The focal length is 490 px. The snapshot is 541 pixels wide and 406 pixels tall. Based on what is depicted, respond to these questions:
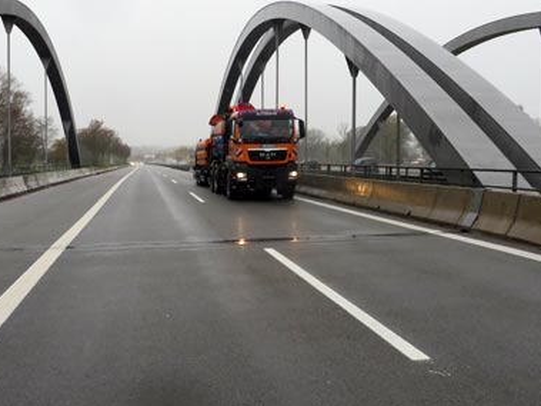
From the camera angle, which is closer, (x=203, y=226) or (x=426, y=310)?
(x=426, y=310)

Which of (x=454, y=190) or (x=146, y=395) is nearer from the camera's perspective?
(x=146, y=395)

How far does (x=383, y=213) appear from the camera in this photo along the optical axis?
1428 cm

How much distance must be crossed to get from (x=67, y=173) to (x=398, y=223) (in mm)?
35093

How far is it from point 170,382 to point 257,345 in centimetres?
92

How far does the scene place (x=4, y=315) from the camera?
4.66 metres

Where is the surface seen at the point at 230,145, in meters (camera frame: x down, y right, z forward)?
(-2.25, -1.57, 19.04)

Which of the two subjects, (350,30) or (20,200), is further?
(350,30)

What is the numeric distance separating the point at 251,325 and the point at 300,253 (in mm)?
3586

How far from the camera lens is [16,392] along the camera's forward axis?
10.3ft

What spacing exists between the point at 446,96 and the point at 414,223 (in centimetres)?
820

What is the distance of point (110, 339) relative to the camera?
412 cm

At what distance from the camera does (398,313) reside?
499 cm

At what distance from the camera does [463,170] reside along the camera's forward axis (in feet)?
46.8

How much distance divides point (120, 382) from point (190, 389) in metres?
0.50

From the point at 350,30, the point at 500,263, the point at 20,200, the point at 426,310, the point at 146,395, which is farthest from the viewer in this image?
the point at 350,30

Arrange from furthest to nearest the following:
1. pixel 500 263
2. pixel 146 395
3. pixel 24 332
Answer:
pixel 500 263
pixel 24 332
pixel 146 395

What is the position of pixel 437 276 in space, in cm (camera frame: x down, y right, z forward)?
(93, 211, 658)

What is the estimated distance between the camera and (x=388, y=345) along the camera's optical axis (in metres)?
4.13

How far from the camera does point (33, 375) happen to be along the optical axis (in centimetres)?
338

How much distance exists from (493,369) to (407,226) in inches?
311

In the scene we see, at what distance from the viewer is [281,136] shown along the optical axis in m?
18.3

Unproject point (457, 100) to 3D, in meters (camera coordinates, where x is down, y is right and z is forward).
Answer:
(-4.30, 7.79, 21.38)
